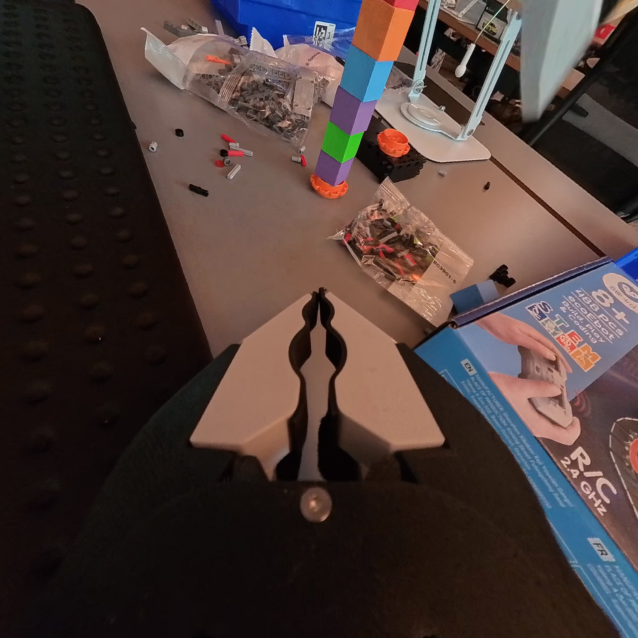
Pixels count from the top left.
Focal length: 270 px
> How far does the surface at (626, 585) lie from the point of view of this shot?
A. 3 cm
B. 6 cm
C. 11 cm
C. 11 cm
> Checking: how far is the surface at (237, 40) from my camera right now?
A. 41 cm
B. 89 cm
A. 41 cm
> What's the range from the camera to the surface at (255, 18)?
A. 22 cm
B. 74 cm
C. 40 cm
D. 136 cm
C. 40 cm
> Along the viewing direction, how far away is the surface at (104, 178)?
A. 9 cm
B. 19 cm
B. 19 cm
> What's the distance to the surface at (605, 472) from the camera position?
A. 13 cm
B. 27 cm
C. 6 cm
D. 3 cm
A. 13 cm
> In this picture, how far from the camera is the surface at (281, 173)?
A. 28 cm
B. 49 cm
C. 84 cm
A. 28 cm
